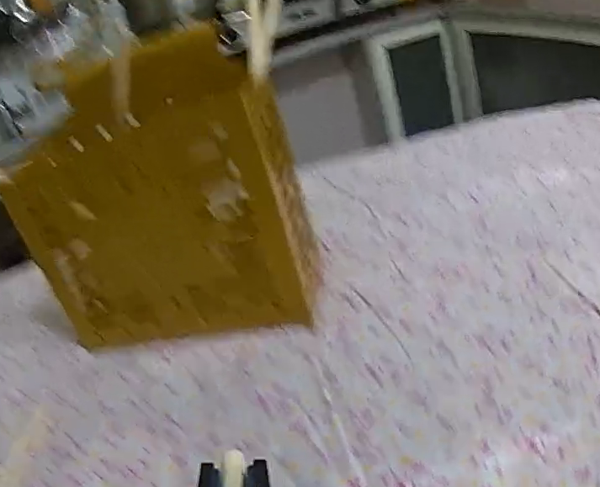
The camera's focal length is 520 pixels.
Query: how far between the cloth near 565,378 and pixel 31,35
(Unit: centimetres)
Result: 141.8
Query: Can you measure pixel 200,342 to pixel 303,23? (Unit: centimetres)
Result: 107.7
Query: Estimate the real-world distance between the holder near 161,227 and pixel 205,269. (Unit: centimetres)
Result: 3.2
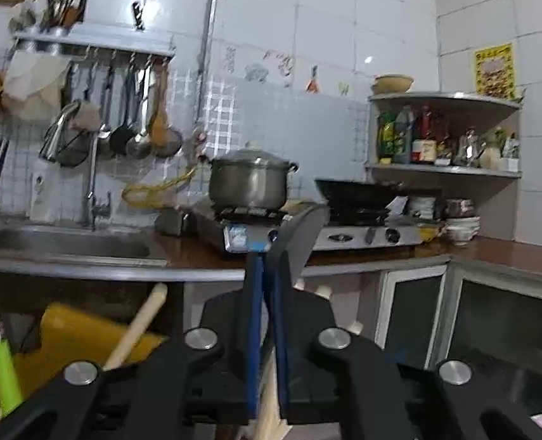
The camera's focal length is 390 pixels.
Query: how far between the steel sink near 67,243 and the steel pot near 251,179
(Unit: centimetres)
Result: 55.1
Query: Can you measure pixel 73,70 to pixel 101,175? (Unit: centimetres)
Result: 38.2
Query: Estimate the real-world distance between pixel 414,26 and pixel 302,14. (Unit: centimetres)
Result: 73.2
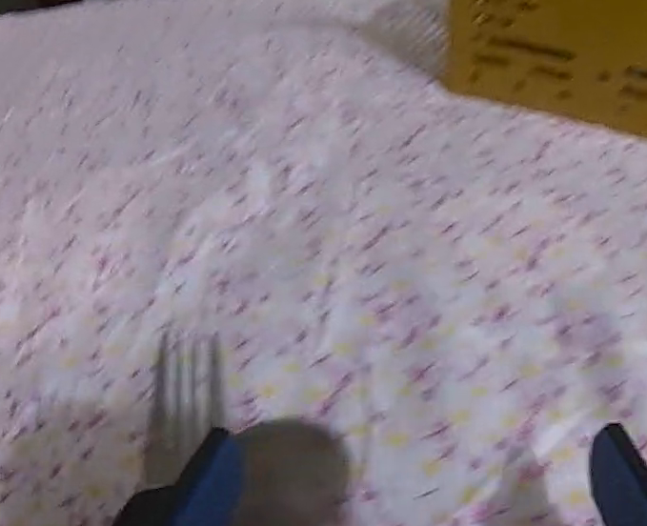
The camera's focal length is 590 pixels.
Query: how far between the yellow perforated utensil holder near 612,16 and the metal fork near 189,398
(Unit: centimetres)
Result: 22.8
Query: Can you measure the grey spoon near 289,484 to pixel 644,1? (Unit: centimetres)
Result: 23.3
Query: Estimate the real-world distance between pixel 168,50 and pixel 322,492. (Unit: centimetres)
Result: 31.2
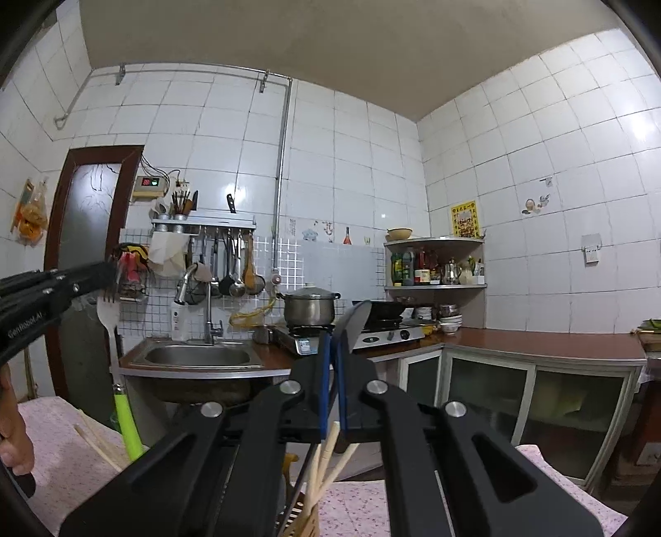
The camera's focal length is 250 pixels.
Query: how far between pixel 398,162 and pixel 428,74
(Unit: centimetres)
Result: 85.8
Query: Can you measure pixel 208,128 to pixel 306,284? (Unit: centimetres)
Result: 120.8
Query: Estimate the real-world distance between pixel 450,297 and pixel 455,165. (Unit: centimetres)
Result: 109.0
